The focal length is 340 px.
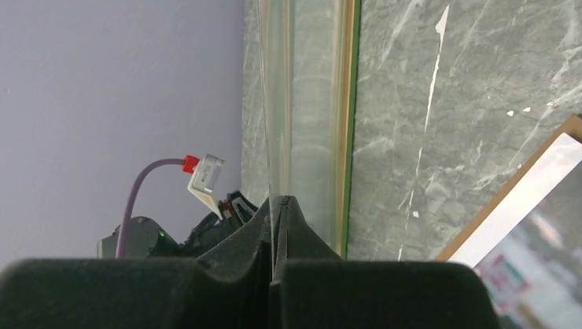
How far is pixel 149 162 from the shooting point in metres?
0.72

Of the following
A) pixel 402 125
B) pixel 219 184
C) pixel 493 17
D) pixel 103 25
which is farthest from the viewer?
pixel 219 184

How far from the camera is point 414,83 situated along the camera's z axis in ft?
0.97

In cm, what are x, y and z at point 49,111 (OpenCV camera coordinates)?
(-44.0, -9.8, 62.1)

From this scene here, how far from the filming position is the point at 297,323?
0.03 metres

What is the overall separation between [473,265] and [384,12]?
0.24 meters

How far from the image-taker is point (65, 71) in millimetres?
612

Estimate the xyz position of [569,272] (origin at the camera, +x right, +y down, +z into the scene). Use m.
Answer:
(0.164, 0.063, 0.197)

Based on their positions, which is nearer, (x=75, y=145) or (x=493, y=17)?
(x=493, y=17)

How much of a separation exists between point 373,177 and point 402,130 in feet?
0.22

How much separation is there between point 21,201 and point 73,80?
0.25m

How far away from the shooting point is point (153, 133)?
70.9cm

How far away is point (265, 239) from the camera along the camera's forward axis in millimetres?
92

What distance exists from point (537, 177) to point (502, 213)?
3.5 centimetres

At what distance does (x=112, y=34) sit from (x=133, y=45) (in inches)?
1.48

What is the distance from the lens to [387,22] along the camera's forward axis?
320mm

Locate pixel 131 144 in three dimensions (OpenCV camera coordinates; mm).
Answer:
(-325, -40, 699)

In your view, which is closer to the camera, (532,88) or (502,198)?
(532,88)

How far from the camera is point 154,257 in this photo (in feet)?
1.11

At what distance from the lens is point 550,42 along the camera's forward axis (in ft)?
0.65

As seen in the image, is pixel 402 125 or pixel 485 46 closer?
pixel 485 46

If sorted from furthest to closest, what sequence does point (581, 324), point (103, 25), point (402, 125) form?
point (103, 25)
point (402, 125)
point (581, 324)

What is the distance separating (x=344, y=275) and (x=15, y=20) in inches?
29.25
